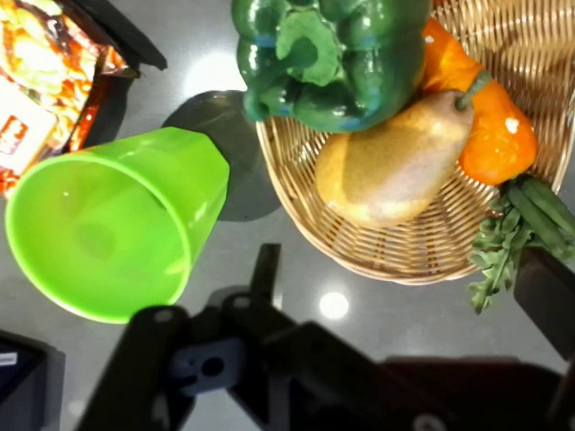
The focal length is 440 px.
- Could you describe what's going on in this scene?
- A bright green cup lies tipped over on a shiny gray surface, next to a woven basket holding a pear, a green pepper and an orange vegetable. Leafy greens hang at the basket's edge, and a package with a food picture is in the upper left corner. Dark gripper parts reach in from the bottom of the view.
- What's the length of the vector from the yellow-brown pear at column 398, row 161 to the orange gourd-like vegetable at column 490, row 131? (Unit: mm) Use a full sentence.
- From the yellow-brown pear at column 398, row 161 to the orange gourd-like vegetable at column 490, row 131 it is 55 mm.
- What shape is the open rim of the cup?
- Round
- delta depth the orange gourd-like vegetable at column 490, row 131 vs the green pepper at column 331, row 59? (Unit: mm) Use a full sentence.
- The orange gourd-like vegetable at column 490, row 131 is farther from the camera than the green pepper at column 331, row 59 by 47 mm.
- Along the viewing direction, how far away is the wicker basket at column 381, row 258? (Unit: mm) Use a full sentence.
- From where the picture was taken, the wicker basket at column 381, row 258 is about 267 mm away.
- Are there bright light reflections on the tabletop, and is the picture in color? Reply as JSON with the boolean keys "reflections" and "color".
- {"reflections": true, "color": true}
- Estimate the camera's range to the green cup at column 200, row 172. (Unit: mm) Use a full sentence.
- The range from the camera to the green cup at column 200, row 172 is 251 mm.
